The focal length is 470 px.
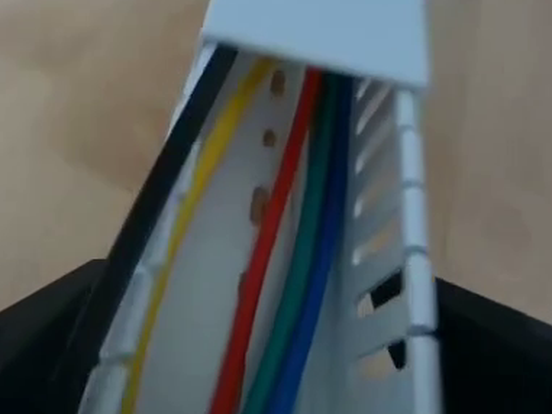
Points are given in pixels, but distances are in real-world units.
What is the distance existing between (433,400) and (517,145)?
122 mm

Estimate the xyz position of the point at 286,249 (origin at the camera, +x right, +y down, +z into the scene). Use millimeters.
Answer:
(2, 12, 131)

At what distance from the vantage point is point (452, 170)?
164mm

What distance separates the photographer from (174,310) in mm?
117

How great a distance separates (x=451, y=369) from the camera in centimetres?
8.6

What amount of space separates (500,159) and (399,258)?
9.5 cm

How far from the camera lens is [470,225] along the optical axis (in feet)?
0.508

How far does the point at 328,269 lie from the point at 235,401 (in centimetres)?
3.9

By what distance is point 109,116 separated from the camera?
14.0cm

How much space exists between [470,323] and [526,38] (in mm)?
174

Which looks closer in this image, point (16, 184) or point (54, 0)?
point (16, 184)

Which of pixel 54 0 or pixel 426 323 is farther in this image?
pixel 54 0

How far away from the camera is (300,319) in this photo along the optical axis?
0.115 metres

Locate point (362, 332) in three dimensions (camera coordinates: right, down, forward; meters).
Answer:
(0.018, 0.027, 0.106)

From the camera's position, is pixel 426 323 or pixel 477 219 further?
pixel 477 219

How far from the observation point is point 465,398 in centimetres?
8.3

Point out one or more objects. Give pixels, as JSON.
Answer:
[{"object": "cables", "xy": [257, 268]}]

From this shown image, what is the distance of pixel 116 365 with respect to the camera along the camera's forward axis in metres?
0.075
